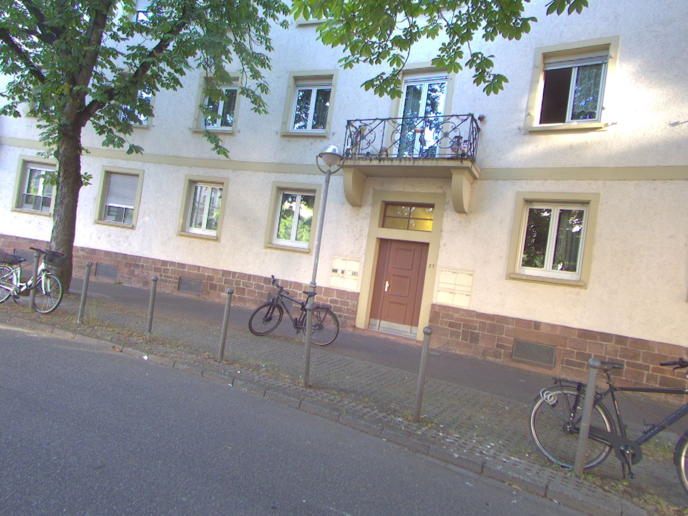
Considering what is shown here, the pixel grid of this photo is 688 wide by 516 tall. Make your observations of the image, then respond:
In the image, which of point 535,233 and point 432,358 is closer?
point 432,358

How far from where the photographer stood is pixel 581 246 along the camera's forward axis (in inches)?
335

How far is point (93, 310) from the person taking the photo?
861 cm

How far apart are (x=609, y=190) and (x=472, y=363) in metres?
4.14

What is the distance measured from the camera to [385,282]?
10.6 m

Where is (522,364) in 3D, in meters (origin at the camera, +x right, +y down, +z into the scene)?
(3.62, 2.08, 8.60)

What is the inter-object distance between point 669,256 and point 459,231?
380 centimetres

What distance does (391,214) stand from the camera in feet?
37.0

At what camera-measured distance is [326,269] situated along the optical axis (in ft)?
36.1

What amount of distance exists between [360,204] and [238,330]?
14.1ft

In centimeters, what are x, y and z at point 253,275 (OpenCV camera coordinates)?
(-254, 47, 1175)

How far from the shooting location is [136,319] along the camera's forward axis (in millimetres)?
8283

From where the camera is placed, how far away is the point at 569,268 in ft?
28.8

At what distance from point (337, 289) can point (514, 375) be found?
4616 millimetres

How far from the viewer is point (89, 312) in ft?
27.1

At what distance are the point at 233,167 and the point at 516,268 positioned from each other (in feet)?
26.4

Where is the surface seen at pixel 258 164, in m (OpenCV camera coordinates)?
(-2.42, -2.53, 12.02)

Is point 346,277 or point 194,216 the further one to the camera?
point 194,216

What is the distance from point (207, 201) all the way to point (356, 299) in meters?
5.58

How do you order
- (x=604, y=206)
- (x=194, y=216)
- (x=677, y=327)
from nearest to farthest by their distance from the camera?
(x=677, y=327)
(x=604, y=206)
(x=194, y=216)

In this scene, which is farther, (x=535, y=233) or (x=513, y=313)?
(x=535, y=233)

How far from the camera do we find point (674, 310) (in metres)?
7.45

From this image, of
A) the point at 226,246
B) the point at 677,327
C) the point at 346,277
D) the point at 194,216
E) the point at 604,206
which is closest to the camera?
the point at 677,327
